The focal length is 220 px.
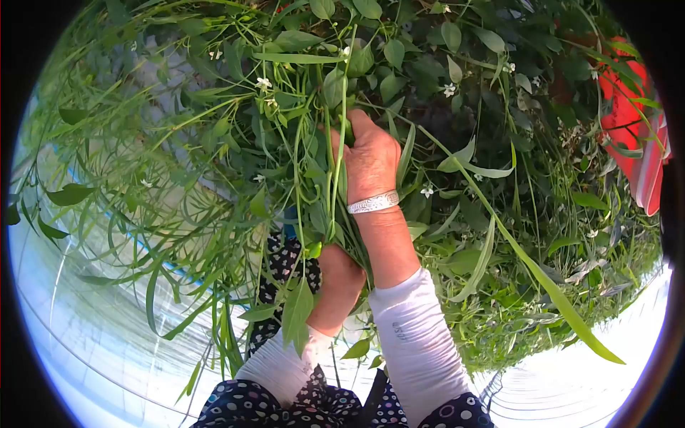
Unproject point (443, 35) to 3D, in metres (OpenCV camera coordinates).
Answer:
(0.110, -0.198, 0.160)

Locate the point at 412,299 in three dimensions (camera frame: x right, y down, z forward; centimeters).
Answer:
(6.7, 8.3, 19.6)

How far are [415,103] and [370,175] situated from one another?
30.7 cm

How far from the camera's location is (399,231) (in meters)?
0.211

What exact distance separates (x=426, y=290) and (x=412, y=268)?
1.16 inches

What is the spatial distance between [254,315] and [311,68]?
0.310 m

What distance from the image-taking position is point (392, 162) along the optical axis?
21.6 cm

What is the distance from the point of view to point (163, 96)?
1.100ft

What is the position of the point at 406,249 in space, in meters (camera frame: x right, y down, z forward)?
(0.062, 0.034, 0.209)

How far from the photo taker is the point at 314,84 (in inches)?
8.66

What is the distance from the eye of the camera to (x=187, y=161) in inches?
18.58

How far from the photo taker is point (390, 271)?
0.208 meters

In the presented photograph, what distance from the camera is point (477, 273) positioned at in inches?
5.50

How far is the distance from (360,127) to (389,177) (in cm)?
5.9

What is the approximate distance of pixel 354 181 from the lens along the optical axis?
0.675 feet

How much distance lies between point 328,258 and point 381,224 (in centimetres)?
10.2

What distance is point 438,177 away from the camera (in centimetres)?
38.9
